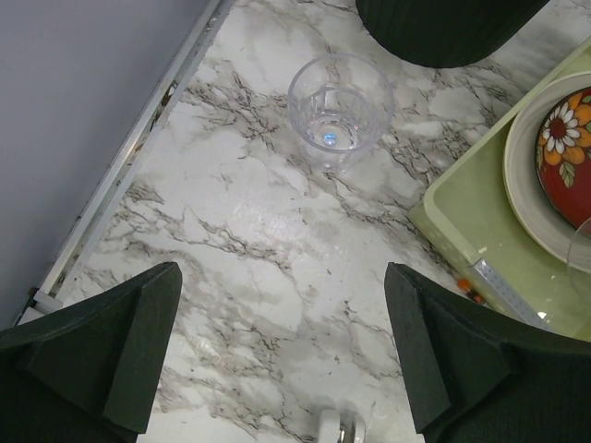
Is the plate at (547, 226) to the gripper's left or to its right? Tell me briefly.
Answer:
Right for the plate at (547, 226).
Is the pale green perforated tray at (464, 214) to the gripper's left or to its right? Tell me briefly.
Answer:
Right for the pale green perforated tray at (464, 214).
